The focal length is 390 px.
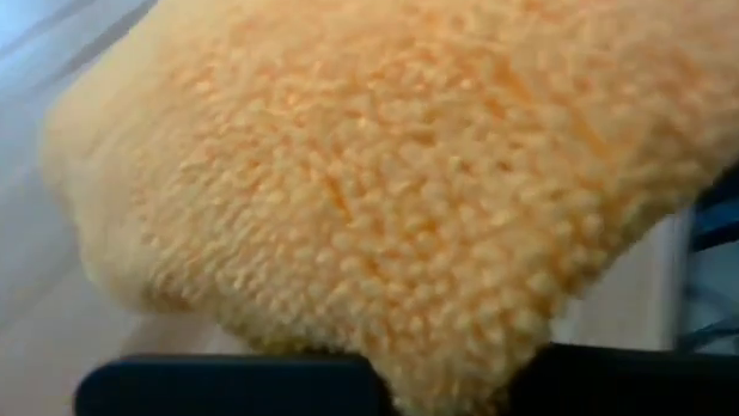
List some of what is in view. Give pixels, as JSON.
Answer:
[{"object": "fuzzy cloth", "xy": [380, 173]}]

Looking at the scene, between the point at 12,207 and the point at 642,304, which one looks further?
the point at 642,304

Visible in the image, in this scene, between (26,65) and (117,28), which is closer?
(26,65)

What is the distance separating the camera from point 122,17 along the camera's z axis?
14.48 inches

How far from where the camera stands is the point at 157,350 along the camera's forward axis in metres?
0.259

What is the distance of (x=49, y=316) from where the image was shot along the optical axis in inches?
9.87

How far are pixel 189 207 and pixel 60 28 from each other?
39.3 cm

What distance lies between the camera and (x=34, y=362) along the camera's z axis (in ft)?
0.780

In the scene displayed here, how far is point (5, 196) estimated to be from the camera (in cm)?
27.4

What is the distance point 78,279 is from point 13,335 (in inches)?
1.77

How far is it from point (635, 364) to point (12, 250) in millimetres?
350

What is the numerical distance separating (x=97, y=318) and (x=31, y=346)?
0.036m

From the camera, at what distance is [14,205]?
27.3 centimetres

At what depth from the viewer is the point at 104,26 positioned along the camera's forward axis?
358 millimetres

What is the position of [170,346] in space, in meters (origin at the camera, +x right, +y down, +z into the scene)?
(-0.136, 0.095, 0.263)

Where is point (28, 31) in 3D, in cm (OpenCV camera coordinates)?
(-29.4, -15.2, 33.3)

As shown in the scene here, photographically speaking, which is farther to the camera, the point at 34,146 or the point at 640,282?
the point at 640,282

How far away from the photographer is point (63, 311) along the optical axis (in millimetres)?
254
